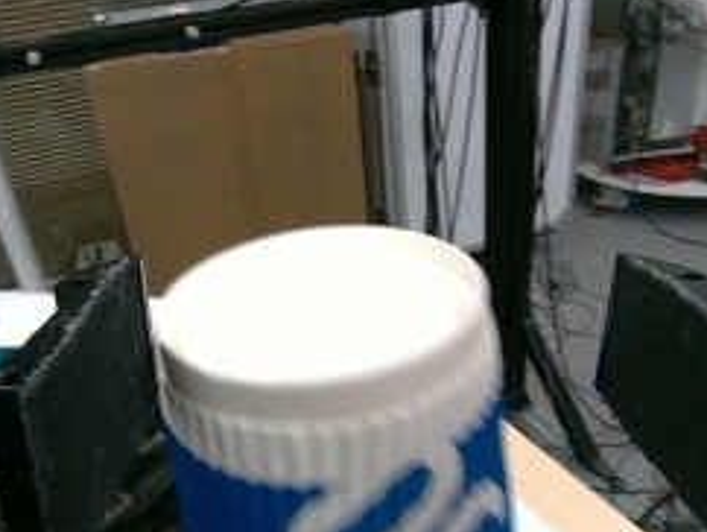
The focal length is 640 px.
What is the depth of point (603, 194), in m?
2.743
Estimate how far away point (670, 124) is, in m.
2.724
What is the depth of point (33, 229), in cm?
222.4
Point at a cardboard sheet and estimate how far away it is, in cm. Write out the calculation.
Pixel: (235, 141)
Endpoints: (111, 181), (357, 115)
Apparent size = √((357 − 111)² + (181 − 115)²) = 255 px
Physical size ≈ 71.3 cm
Distance = focal length × physical size / apparent size = 640 × 71.3 / 255 = 178.9 cm
